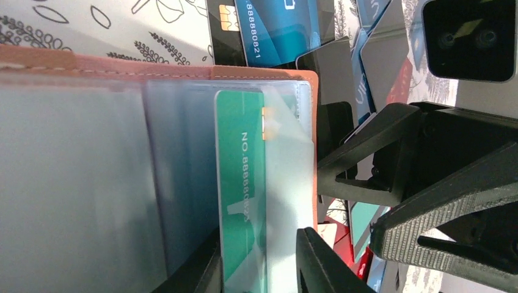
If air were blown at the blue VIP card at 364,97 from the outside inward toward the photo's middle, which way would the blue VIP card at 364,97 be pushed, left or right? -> left
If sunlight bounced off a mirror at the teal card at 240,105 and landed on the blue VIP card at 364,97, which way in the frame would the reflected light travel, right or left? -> right
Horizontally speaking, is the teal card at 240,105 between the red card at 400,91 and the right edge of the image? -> no
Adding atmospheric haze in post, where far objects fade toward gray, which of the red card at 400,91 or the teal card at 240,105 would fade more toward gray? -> the red card
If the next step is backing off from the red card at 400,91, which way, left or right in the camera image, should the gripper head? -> left
